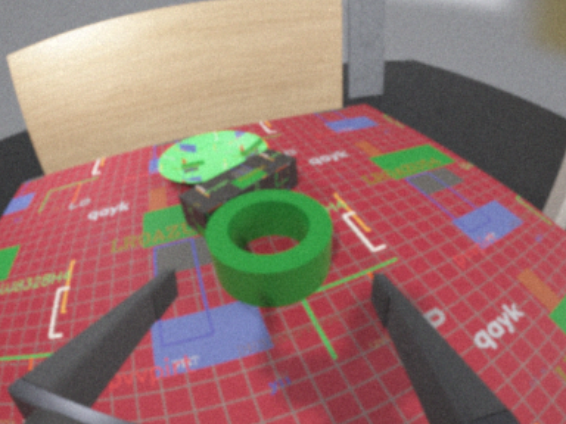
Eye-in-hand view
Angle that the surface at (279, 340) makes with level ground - 0 deg
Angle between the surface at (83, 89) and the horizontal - 90 deg
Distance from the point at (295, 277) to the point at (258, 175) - 15cm
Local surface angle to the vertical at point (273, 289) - 0 deg
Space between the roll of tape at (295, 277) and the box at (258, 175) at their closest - 1cm
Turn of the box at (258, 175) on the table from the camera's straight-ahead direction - 45 deg
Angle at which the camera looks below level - 38 deg
